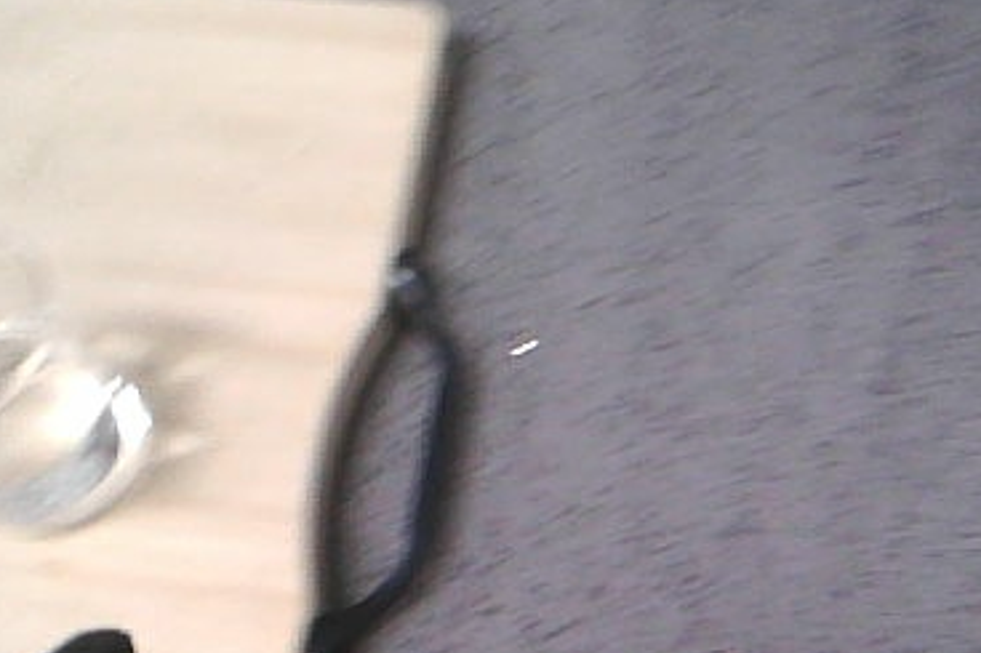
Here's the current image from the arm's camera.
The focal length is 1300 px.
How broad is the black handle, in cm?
About 3 centimetres.
